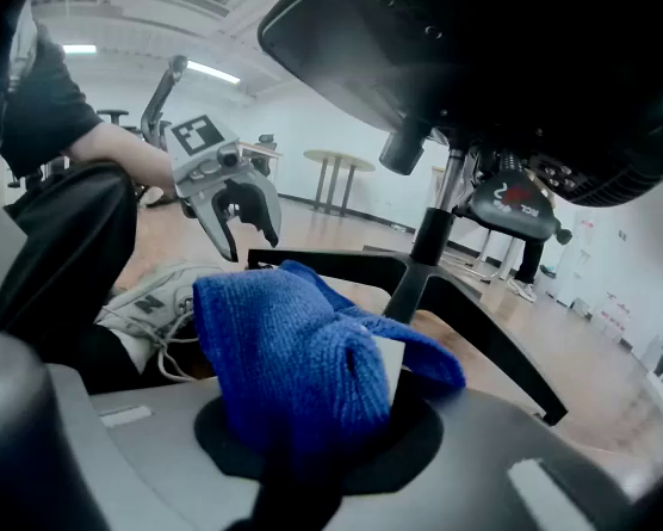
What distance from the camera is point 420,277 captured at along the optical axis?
23.4 cm

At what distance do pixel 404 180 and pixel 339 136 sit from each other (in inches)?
49.17

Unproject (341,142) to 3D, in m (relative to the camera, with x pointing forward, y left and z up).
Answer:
(2.532, -0.171, 1.931)

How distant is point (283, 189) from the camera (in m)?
3.020

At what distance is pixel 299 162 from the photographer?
9.239ft

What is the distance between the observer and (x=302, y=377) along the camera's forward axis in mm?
61

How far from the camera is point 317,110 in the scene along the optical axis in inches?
99.36

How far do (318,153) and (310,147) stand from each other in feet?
2.791

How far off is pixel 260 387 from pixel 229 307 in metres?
0.035

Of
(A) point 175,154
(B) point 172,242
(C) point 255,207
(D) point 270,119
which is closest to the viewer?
(A) point 175,154

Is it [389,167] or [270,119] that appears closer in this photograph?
[389,167]

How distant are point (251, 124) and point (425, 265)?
4347 millimetres

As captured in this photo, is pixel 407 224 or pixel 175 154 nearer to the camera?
pixel 175 154

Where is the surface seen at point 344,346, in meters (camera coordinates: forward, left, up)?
(0.066, -0.005, -0.032)

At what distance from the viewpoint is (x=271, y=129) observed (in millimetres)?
2859

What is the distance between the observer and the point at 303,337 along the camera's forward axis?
0.069 m

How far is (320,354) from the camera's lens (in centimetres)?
6.4

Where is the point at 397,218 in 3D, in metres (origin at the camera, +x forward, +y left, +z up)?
(2.495, -0.957, 0.675)

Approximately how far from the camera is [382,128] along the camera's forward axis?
34.6 centimetres

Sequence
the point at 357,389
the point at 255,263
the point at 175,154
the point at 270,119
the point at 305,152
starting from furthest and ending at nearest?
the point at 270,119 > the point at 305,152 > the point at 255,263 > the point at 175,154 > the point at 357,389

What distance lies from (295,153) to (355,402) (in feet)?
11.361

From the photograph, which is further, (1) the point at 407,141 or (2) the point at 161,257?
(2) the point at 161,257

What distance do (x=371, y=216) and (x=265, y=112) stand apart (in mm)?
2951
